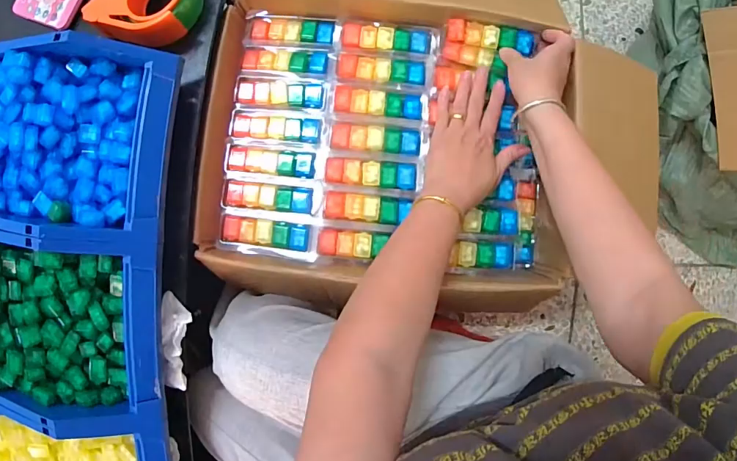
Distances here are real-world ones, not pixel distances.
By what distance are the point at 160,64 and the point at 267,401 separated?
1.198 ft

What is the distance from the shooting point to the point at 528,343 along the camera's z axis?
0.484 m

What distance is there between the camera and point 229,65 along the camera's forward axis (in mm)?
501

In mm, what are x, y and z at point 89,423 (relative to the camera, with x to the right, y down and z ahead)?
(-308, 213, 390)

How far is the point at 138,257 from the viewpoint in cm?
42.0

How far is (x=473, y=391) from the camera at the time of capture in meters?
0.454

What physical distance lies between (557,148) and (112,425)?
55.5cm

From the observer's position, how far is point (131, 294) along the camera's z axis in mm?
421

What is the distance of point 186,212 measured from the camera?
486mm

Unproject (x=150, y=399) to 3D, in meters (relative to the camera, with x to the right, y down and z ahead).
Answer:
(-0.243, 0.188, 0.431)

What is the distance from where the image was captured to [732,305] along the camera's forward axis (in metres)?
0.868

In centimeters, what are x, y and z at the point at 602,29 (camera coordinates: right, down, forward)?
(54.9, -47.4, 88.3)

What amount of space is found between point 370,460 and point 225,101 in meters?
0.423

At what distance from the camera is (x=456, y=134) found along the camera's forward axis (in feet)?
1.656

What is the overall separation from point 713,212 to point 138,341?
105.6 centimetres

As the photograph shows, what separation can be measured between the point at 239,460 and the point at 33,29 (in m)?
0.654

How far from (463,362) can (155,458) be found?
1.236ft

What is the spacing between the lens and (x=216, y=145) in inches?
20.14
